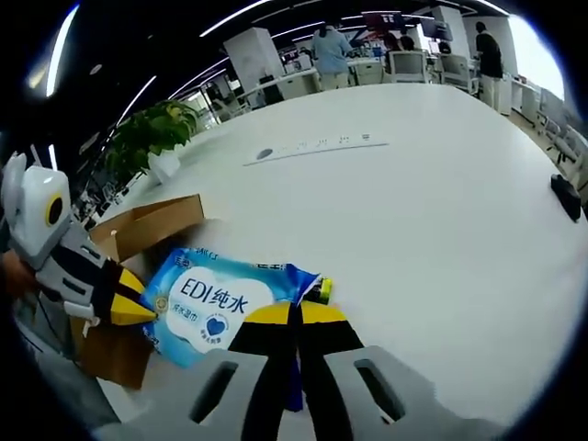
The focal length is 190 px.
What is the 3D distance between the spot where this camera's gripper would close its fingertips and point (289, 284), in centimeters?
1.7

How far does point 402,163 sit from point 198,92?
686.1 centimetres

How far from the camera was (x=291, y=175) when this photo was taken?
301 mm

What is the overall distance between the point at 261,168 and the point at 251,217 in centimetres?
13.2

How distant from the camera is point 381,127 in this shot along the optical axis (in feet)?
1.09

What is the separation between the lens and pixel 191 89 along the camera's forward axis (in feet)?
15.31

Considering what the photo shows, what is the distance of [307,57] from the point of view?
3.80 m

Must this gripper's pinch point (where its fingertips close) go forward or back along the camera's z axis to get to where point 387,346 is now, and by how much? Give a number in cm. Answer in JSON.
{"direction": "back", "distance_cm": 2.0}

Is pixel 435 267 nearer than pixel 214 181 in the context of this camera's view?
Yes

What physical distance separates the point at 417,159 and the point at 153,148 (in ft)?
2.21

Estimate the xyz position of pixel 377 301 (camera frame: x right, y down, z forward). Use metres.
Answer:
(0.066, 0.068, 0.136)

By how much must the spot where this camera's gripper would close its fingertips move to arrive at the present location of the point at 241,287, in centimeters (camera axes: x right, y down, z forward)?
(-5.3, -0.1, 1.1)

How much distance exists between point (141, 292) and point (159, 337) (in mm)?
50

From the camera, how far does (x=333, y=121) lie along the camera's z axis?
41.5 cm

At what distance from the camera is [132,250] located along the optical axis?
6.23 inches

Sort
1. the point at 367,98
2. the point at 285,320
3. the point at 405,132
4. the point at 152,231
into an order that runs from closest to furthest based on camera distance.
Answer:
1. the point at 285,320
2. the point at 152,231
3. the point at 405,132
4. the point at 367,98

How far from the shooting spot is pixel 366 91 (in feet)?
1.88

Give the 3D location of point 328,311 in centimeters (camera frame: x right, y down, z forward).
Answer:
(1.8, 5.1, 9.4)

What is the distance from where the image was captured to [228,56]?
13.196 ft

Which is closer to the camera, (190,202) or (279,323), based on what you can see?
(279,323)

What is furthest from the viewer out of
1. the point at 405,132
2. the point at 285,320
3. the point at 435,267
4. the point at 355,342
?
the point at 405,132

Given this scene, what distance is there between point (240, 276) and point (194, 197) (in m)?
0.17

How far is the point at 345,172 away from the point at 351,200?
0.06 metres

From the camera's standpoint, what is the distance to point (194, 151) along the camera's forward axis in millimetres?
725

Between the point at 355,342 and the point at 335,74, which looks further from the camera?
the point at 335,74

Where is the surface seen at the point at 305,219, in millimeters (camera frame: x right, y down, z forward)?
(12, 2, 226)

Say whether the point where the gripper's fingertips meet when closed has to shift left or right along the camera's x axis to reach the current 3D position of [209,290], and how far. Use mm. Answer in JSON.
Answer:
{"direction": "left", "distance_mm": 83}
